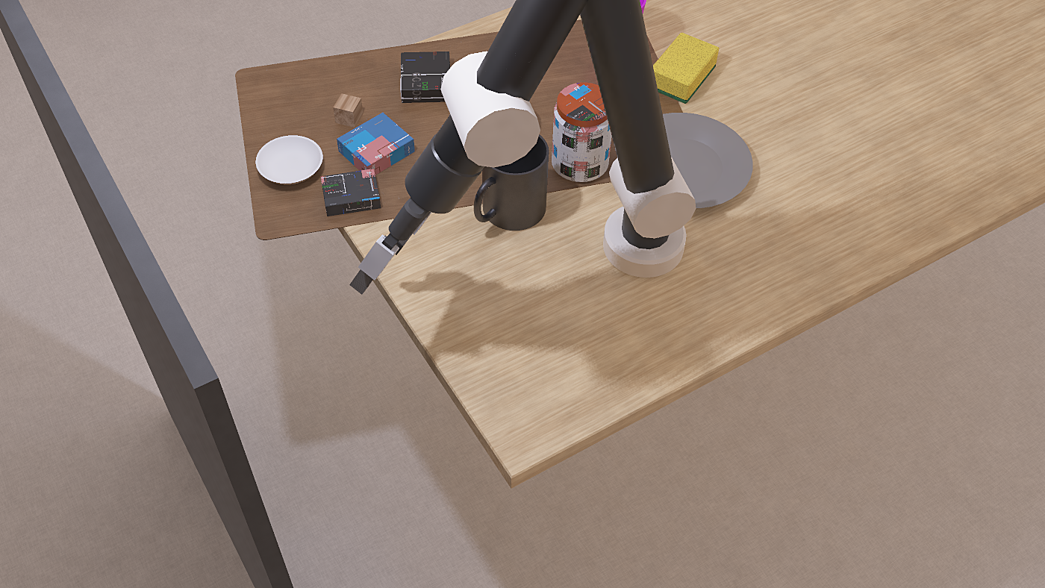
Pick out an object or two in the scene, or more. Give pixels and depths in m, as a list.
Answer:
- jar (581,133): 1.525 m

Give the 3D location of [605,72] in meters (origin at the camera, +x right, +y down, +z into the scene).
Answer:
(0.090, -0.240, 1.230)

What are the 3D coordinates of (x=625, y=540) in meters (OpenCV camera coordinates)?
(0.179, 0.430, 1.989)

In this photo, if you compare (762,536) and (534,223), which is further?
(762,536)

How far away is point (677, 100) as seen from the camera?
5.611 feet

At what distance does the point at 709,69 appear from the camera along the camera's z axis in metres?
1.74

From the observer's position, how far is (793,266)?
1523mm

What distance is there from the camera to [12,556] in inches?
76.91

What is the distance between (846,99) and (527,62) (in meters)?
0.76

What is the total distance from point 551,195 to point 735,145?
0.918 ft

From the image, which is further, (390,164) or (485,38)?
(485,38)

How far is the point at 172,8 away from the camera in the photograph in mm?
2840

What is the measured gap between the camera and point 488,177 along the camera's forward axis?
1.49 m

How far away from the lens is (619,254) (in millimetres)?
1488

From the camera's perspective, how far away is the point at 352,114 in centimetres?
164.6

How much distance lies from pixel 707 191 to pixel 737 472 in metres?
0.69

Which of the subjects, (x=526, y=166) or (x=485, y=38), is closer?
(x=526, y=166)

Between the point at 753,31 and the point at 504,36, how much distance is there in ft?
2.58
